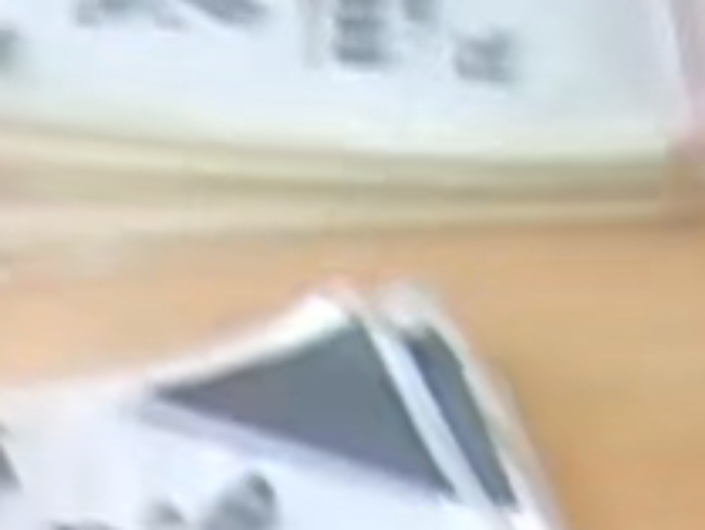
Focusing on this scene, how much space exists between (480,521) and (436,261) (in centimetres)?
11.1

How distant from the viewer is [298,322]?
74.4 cm

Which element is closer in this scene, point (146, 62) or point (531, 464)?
point (531, 464)

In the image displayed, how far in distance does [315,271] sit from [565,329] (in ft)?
0.301

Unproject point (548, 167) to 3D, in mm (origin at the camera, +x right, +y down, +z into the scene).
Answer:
(69, -35, 781)

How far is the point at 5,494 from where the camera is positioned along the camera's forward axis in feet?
2.276

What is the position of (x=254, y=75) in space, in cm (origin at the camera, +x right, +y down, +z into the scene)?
(-3.7, -7.1, 81.4)

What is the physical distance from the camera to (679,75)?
804 millimetres

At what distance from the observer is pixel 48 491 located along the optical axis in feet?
2.290

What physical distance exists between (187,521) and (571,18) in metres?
0.261

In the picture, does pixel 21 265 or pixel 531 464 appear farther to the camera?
pixel 21 265

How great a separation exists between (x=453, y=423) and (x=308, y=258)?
95mm

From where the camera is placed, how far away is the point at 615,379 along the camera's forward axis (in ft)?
2.409

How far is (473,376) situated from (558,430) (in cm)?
3.3

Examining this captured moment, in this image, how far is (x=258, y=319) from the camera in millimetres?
768

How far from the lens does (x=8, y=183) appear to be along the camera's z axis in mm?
786

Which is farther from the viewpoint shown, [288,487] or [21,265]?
[21,265]

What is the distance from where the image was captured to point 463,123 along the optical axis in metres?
0.795

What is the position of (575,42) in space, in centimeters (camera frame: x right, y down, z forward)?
(8.3, -8.4, 82.5)

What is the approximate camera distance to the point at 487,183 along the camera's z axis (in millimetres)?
780

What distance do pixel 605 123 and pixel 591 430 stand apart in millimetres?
123
